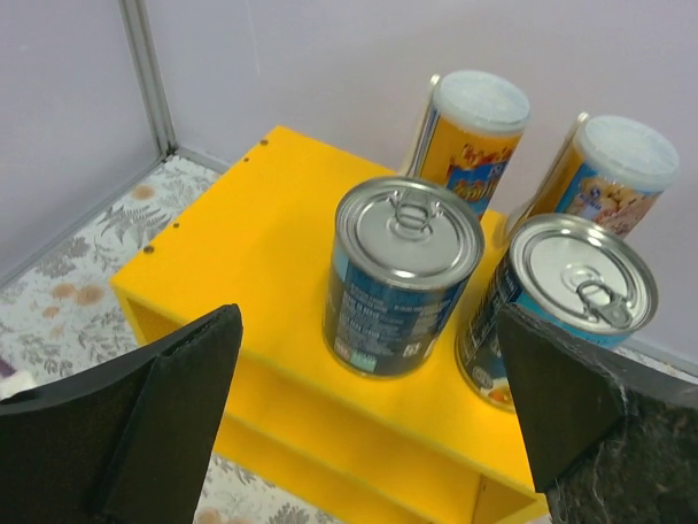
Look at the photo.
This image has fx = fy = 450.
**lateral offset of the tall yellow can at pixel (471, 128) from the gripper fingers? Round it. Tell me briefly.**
Estimate: 6 cm to the right.

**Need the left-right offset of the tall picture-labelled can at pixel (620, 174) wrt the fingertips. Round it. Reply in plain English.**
Roughly 15 cm to the right for the tall picture-labelled can at pixel (620, 174).

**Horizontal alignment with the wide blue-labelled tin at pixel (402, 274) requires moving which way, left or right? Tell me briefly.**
From what I can see, right.

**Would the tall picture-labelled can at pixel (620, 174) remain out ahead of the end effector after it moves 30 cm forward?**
No

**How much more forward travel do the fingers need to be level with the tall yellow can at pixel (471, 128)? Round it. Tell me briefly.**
Around 16 cm forward.

